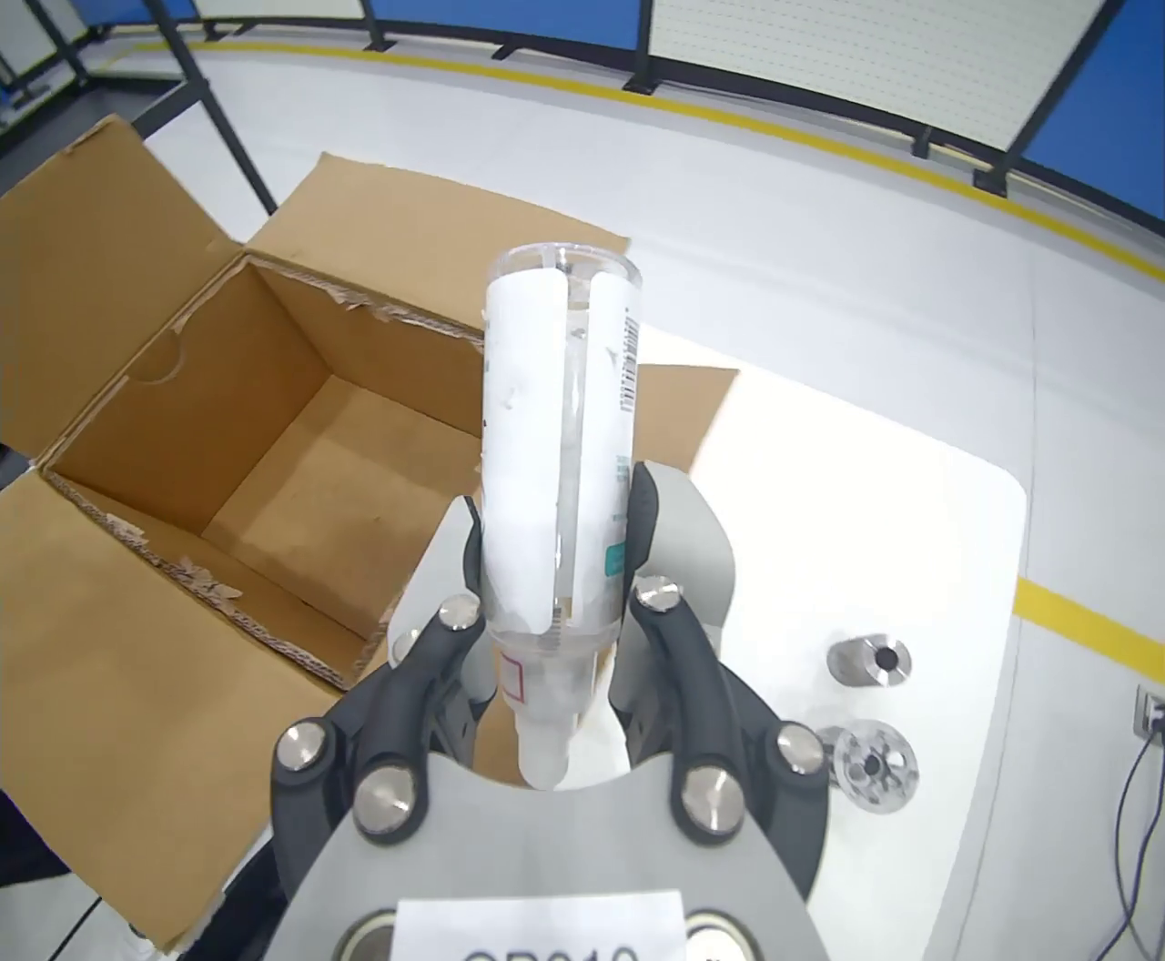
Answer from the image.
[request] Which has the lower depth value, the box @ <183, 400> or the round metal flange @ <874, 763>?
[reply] the round metal flange
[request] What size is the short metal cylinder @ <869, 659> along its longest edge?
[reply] around 6.1 centimetres
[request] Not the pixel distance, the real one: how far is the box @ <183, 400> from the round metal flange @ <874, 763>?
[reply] around 60.8 centimetres
